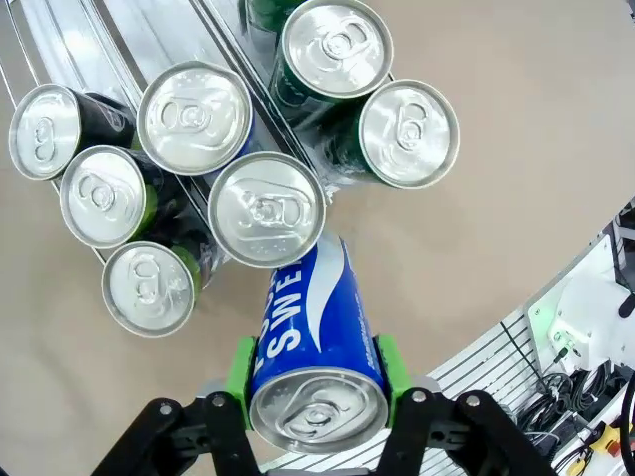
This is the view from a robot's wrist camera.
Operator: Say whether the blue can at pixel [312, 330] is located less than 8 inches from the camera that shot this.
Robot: yes
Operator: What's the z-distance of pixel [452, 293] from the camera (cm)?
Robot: approx. 34.4 centimetres
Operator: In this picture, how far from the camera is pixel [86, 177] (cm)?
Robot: approx. 15.5 centimetres
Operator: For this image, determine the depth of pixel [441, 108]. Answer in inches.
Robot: approx. 6.4 inches
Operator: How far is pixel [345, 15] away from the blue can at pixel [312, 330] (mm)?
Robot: approx. 138 millimetres
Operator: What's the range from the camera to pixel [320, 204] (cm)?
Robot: approx. 16.0 centimetres
